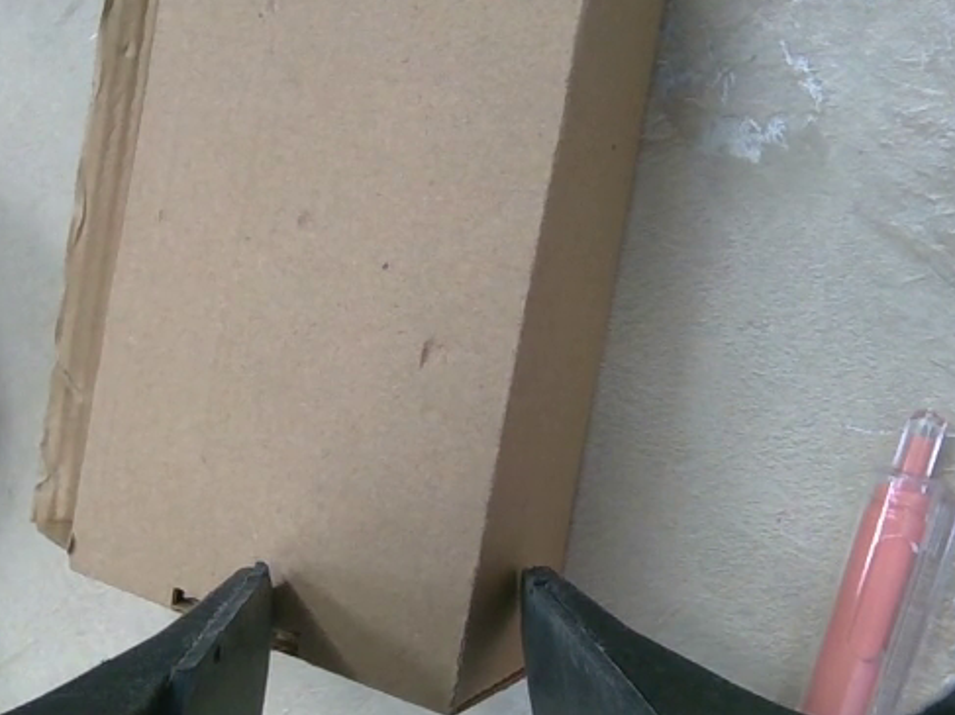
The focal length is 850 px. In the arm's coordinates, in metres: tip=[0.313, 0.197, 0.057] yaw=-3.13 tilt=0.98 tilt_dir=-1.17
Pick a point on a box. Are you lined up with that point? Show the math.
Box: pixel (371, 98)
Going straight down, the gripper lands at: (397, 563)
Gap right in the image ≈ -0.001 m
Gap up in the image ≈ 0.082 m
Image right, in the arm's axes = (cos(yaw), sin(yaw)) = (cos(-3.13), sin(-3.13)) = (-1.000, -0.012)
Image up, in the arm's axes = (-sin(yaw), cos(yaw)) = (0.012, -1.000)
Move = gap right × image right + gap up × image up = -0.001 × (-1.000, -0.012) + 0.082 × (0.012, -1.000) = (0.002, -0.082) m
Goal = tip + move = (0.313, 0.197) + (0.002, -0.082) = (0.315, 0.115) m
Length of the move = √(0.002² + (-0.082)²) = 0.082 m
Lined up (within 0.02 m)? 0.082 ≥ 0.02, so no
